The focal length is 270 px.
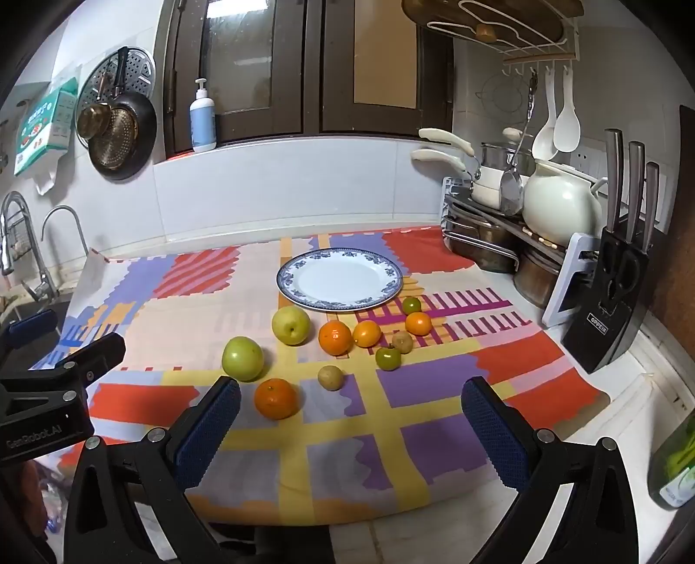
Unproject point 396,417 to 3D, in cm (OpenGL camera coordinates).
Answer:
(4.4, -11.7, -24.3)

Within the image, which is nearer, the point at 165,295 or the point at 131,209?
the point at 165,295

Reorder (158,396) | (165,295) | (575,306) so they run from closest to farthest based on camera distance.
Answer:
1. (158,396)
2. (575,306)
3. (165,295)

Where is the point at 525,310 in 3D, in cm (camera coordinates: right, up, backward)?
(31.3, -2.2, -40.9)

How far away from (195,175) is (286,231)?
0.267m

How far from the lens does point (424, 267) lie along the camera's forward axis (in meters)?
0.528

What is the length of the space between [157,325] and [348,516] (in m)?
0.395

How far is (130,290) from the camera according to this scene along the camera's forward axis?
1.441ft

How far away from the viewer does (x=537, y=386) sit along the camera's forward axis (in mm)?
264

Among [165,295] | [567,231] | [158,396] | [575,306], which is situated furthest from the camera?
[165,295]

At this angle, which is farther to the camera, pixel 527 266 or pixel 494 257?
pixel 494 257

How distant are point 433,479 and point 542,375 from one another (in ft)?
0.711

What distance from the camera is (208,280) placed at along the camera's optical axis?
18.69 inches

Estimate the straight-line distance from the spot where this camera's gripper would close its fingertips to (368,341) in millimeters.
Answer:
197

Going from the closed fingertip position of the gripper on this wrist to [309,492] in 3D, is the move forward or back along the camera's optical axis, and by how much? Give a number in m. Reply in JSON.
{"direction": "forward", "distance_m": 0.044}

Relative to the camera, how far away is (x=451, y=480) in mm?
173

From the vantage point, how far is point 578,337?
0.963ft

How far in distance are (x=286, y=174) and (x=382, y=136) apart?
25.0 cm

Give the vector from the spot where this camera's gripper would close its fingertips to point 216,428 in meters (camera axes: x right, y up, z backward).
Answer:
(-0.050, -0.011, 0.049)

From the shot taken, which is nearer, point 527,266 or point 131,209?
point 527,266

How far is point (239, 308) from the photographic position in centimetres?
40.1

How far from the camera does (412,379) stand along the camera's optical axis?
0.289 meters

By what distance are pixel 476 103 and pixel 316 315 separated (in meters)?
0.648

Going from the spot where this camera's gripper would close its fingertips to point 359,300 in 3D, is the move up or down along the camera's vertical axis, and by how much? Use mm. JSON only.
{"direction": "up", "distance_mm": 33}

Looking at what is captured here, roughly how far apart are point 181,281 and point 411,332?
0.450m

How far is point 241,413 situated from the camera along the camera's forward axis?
24.4 centimetres

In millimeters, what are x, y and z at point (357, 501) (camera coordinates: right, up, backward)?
(5, -158, -164)
